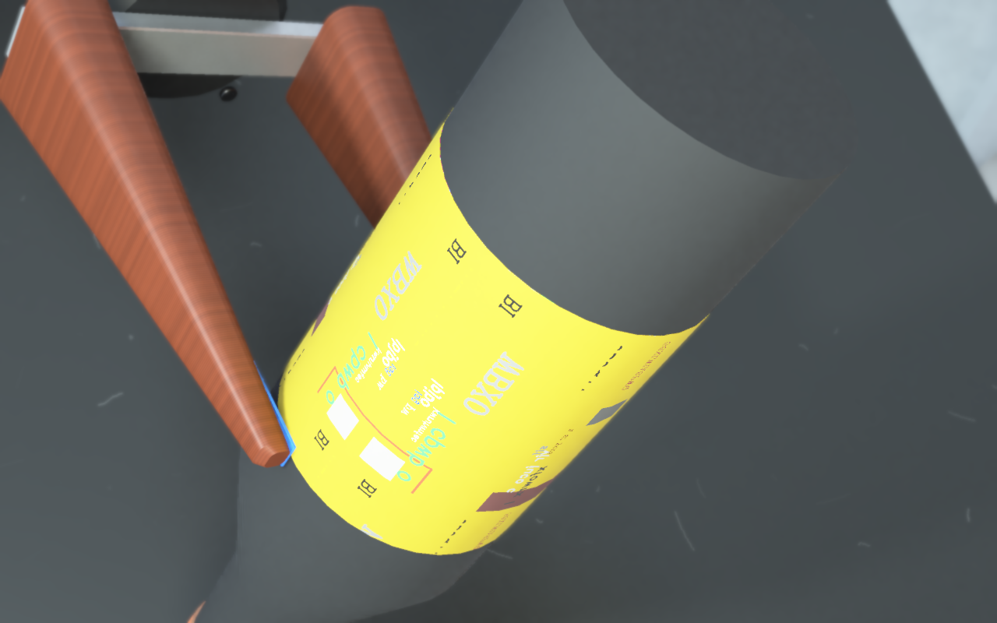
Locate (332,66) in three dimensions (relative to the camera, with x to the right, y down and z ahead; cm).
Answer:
(-4.4, -6.5, 35.4)

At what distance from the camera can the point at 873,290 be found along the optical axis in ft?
1.510

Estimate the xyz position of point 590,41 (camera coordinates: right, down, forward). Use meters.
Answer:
(0.014, -0.041, 0.202)

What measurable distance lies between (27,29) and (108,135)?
3.6 cm

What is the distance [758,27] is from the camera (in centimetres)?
23.5

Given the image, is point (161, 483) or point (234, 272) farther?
point (234, 272)

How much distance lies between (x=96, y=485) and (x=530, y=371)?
0.778ft

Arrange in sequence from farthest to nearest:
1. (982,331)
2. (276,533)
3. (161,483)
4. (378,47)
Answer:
1. (982,331)
2. (161,483)
3. (378,47)
4. (276,533)

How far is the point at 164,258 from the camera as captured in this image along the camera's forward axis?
282 millimetres

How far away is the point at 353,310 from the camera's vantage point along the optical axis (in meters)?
0.255

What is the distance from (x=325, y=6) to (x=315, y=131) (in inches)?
6.37

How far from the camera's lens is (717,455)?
43.4cm

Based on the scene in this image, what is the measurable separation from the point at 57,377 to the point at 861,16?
32.1 centimetres

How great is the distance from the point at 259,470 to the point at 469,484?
0.052 metres

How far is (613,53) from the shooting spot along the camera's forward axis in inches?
8.01

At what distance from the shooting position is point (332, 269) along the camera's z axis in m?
0.461

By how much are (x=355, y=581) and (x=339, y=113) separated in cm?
13.1

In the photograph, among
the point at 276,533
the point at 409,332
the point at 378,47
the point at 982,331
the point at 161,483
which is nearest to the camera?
the point at 409,332

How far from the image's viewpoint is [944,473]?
432mm

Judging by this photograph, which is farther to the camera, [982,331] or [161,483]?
[982,331]

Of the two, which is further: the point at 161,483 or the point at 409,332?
the point at 161,483

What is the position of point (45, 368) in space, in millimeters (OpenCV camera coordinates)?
(-149, 19, 443)

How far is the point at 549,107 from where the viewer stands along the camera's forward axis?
20.9cm
